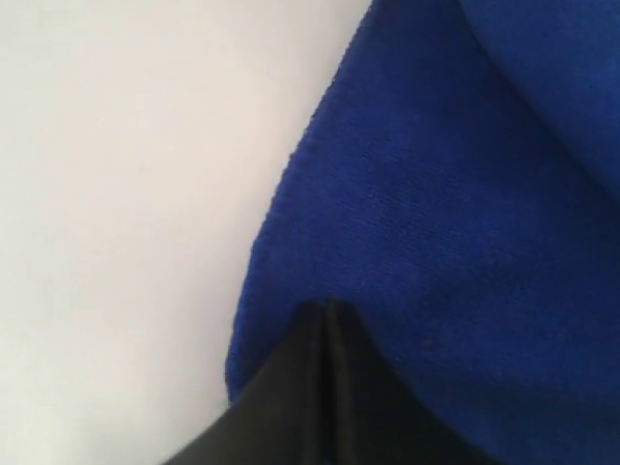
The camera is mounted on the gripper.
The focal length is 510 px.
[INFO] depth reading for point x=309, y=237 (metres): 0.126
[INFO] farther of the blue cloth at x=485, y=207 and point x=365, y=367: blue cloth at x=485, y=207
[INFO] measured distance point x=513, y=183 to the blue cloth at x=485, y=207 (metres): 0.010
[INFO] point x=365, y=367 to point x=238, y=237 dist (metres): 0.062
[INFO] point x=390, y=281 depth from viewpoint (metres): 0.126
